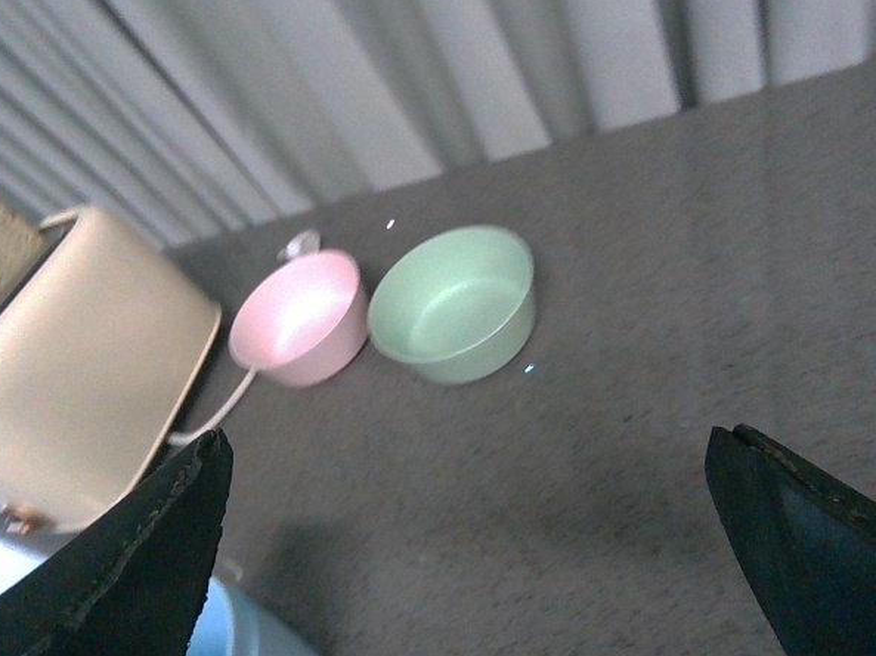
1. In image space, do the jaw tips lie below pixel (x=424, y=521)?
No.
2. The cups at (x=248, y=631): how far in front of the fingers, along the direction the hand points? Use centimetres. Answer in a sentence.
In the pointing direction, the distance still to close between the jaws and the cups at (x=248, y=631) is 6.7 cm.
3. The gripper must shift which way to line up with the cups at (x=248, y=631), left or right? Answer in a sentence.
The cups at (x=248, y=631) is positioned to the gripper's left.
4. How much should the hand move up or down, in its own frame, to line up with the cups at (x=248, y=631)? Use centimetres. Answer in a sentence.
The up/down offset of the cups at (x=248, y=631) from the tool axis, in the gripper's frame, is 16.7 cm down.
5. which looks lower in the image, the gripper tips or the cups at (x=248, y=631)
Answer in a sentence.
In the image, the cups at (x=248, y=631) appears lower than the gripper tips.
